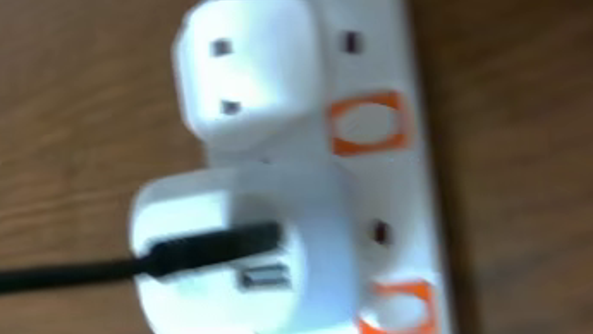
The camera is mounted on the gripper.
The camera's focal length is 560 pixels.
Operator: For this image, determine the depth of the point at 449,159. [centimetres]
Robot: 17.9
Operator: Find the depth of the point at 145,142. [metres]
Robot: 0.221
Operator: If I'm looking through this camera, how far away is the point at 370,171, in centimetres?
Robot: 16.3
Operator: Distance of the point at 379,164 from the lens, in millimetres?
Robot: 163
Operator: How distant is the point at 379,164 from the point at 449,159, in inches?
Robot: 1.1
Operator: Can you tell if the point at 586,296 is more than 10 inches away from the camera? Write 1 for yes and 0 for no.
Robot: 0
